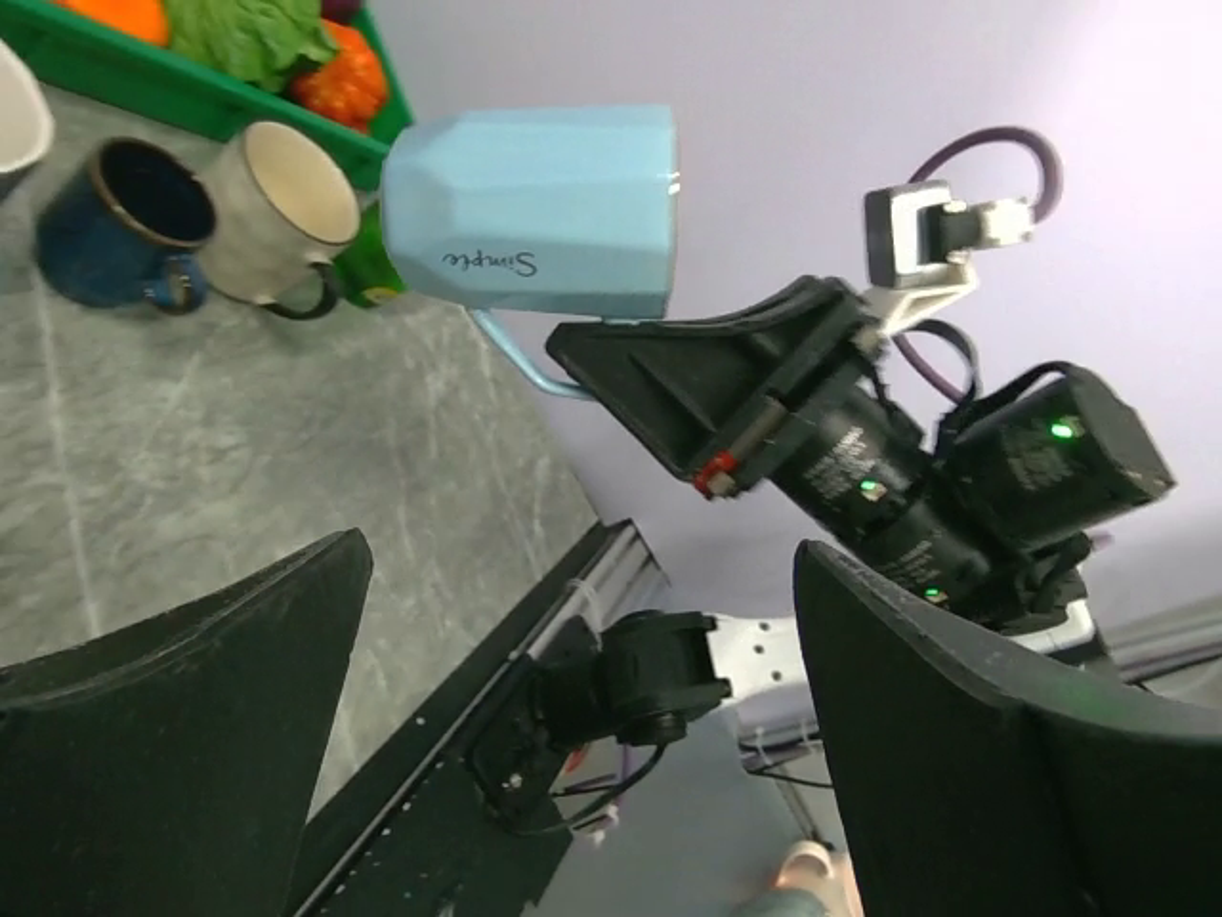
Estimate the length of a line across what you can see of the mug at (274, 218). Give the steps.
Real size ≈ 11.4 cm
Edges: (251, 302), (299, 133)
Size in pixels = √((299 - 251)² + (302 - 133)²) = 176 px
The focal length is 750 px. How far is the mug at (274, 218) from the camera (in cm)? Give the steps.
Depth = focal length × real size / size in pixels = 750 × 11.4 / 176 = 48.6 cm
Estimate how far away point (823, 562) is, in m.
0.128
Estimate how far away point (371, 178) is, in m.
0.648
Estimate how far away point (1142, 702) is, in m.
0.071
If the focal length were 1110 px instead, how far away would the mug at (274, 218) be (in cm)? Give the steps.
Depth = focal length × real size / size in pixels = 1110 × 11.4 / 176 = 71.9 cm
